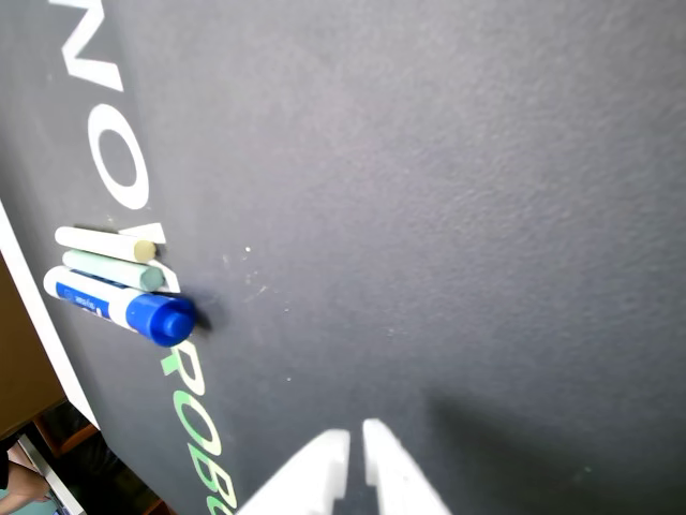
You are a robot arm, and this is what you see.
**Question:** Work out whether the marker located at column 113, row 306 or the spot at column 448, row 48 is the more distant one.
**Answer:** The marker located at column 113, row 306

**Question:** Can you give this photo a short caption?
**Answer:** A few writing tools lie side by side on a dark, lettered surface below a gripper.

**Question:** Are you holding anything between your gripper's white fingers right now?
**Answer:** No, there is nothing between my fingers.

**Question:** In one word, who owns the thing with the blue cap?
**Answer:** Unknown

